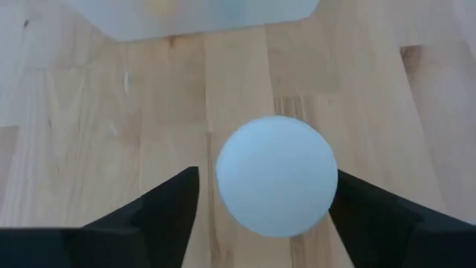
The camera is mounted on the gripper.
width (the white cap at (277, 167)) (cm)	4.4
